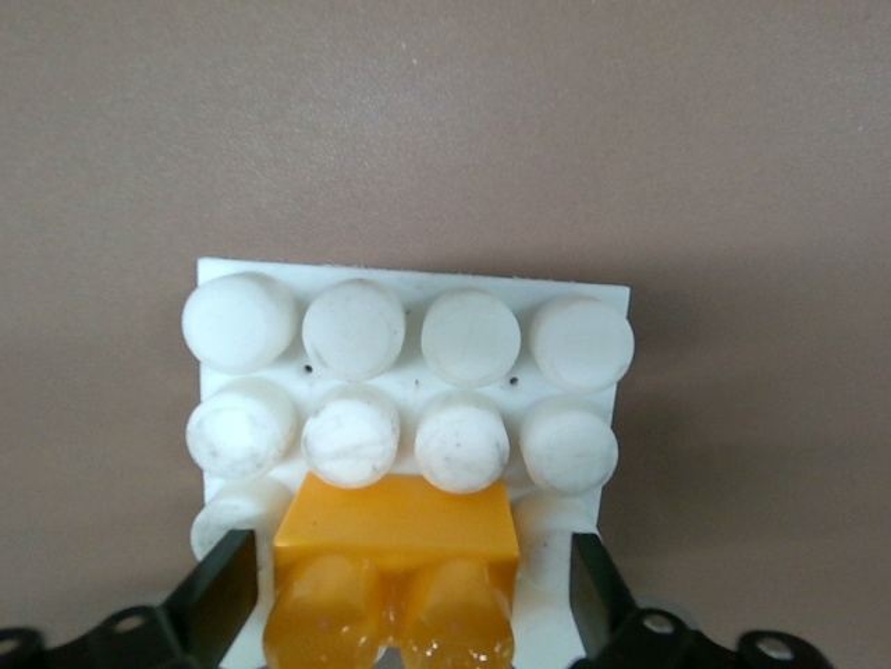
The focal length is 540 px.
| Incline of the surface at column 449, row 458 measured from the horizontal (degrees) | 9 |
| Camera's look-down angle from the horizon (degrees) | 78 |
